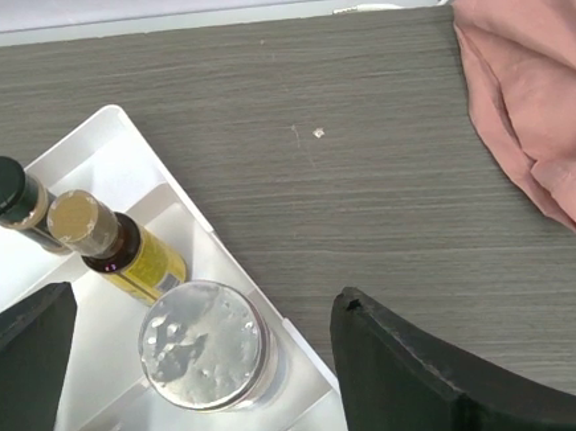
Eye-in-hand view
Q: I need the width of the silver lid at (x=201, y=340). Answer in m. Use a full sentence.
A: Side to side, the width of the silver lid at (x=201, y=340) is about 0.056 meters.
Q: Compare the depth of the black-capped jar at (x=11, y=198) and the silver lid at (x=201, y=340). Which is farther? Use a full sentence.
A: Of the black-capped jar at (x=11, y=198) and the silver lid at (x=201, y=340), the one sitting further away is the black-capped jar.
